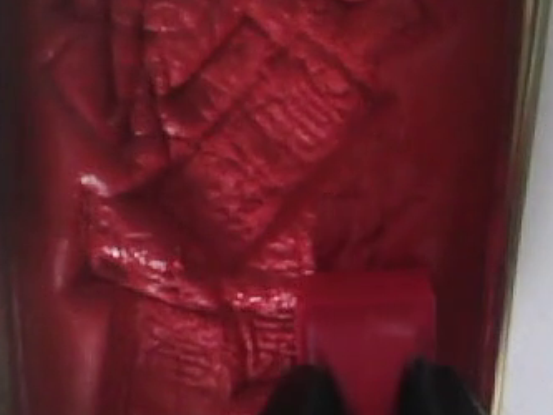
Question: quick q: the point at column 259, row 286 under 6 cm from the cam?
A: Yes B: No
Answer: B

Question: how far away is the point at column 158, row 351 from the camera in this shot
A: 14.6 cm B: 28.6 cm C: 55.8 cm
Answer: A

Question: distance from the point at column 244, row 354 to the point at column 37, row 43?
A: 12.2 cm B: 6.2 cm
Answer: B

Question: Find the depth of the point at column 97, row 50.
A: 13.4 cm B: 26.1 cm
Answer: A

Question: The point at column 244, row 354 — depth?
A: 44.3 cm B: 14.6 cm C: 25.4 cm D: 77.3 cm
Answer: B

Question: In this image, which is closer: the point at column 528, row 316 or the point at column 462, row 390?
A: the point at column 528, row 316 B: the point at column 462, row 390
Answer: B

